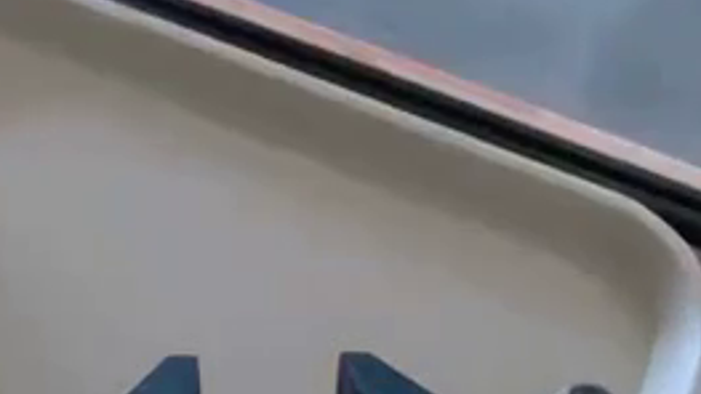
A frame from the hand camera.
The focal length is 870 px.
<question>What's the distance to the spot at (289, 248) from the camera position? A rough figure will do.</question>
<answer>About 442 millimeters.</answer>
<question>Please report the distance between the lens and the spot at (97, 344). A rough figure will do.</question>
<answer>About 409 millimeters.</answer>
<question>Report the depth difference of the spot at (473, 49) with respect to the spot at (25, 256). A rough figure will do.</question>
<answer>About 1029 millimeters.</answer>
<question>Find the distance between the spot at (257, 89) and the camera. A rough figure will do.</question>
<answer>About 461 millimeters.</answer>
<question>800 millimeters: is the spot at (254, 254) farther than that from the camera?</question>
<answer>No.</answer>
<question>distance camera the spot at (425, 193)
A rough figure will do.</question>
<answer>About 461 millimeters.</answer>
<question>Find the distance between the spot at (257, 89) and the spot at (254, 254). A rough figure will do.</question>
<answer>About 89 millimeters.</answer>
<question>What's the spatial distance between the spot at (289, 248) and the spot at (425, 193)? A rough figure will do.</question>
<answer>About 76 millimeters.</answer>
